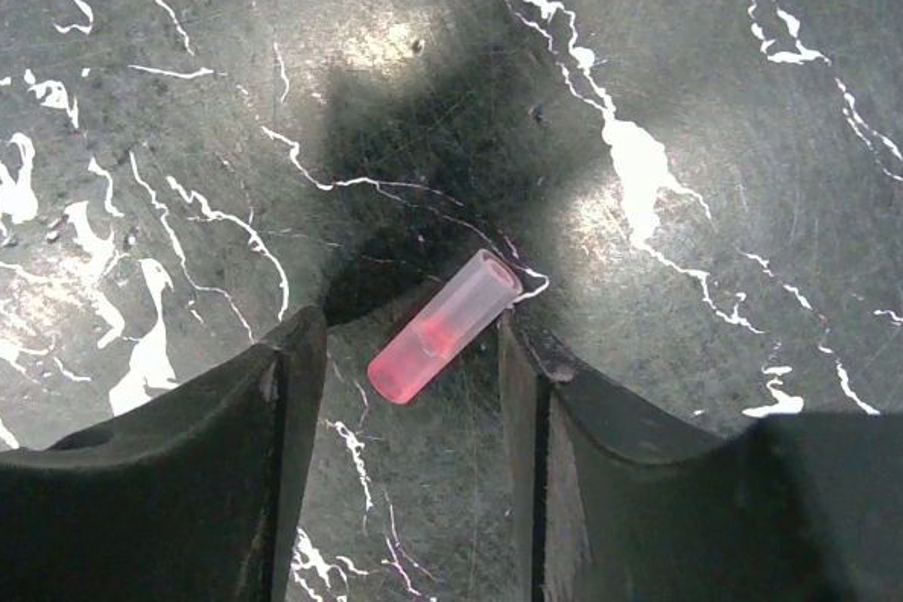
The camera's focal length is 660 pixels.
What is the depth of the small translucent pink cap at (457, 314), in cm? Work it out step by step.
True size: about 4.1 cm
Endpoints: (379, 393), (506, 266)
Size in pixels = sqrt((506 - 379)^2 + (393 - 266)^2) = 180 px
Depth = focal length * true size / size in pixels = 660 * 4.1 / 180 = 15.0 cm
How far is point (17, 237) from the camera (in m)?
0.150
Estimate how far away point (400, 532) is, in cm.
17.4
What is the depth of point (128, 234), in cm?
14.9
